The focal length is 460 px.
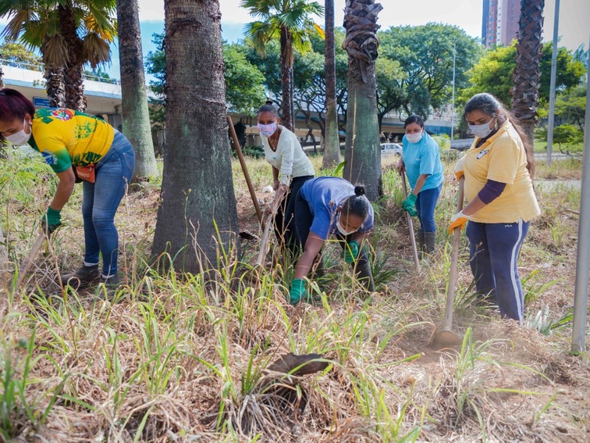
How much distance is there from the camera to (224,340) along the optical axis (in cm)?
200

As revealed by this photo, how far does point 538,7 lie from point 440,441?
872cm

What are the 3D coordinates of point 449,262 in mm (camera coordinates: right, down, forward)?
(1306, 351, 3926)

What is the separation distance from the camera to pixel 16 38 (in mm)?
10296

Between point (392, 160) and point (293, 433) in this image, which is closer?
point (293, 433)

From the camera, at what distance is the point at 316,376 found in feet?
6.79

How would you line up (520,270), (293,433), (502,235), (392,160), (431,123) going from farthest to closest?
(431,123)
(392,160)
(520,270)
(502,235)
(293,433)

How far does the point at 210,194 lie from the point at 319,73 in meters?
27.3

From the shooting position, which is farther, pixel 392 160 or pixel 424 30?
pixel 424 30

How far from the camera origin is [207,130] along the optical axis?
10.7ft

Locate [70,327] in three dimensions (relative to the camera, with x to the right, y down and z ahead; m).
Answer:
(-1.05, 0.50, 2.15)

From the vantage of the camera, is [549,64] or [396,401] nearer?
[396,401]

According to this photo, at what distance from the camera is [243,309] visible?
7.82 ft

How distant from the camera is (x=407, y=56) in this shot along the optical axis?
1298 inches

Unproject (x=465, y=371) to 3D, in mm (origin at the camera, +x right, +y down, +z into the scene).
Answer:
(850, 747, 2310)

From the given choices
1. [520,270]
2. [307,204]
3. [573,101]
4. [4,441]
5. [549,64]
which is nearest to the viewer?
[4,441]

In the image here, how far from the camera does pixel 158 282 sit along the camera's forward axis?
2.69 m

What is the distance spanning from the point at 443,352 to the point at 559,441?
739mm

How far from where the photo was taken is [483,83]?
2953cm

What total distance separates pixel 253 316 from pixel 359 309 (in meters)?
0.88

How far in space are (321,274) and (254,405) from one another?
72.6 inches

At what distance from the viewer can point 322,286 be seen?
3502mm

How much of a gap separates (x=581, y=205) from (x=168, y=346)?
2.15m
